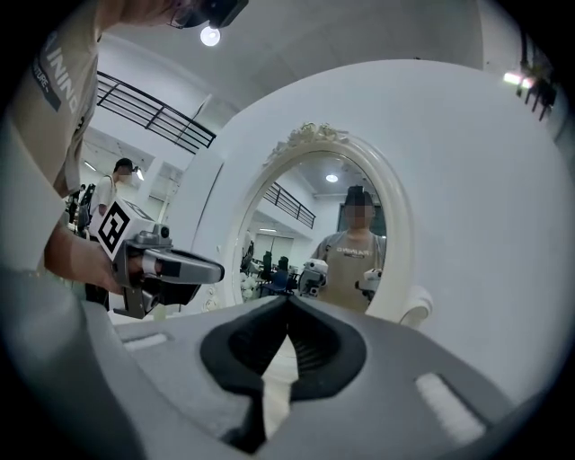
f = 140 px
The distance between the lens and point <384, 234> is 22.0 centimetres.
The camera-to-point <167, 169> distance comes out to 251.2 centimetres.
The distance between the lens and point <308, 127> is 38.0 centimetres.
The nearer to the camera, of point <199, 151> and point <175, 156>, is point <199, 151>.
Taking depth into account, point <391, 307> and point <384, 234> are 12.6 centimetres apart.
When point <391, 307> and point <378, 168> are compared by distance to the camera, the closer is point <391, 307>.
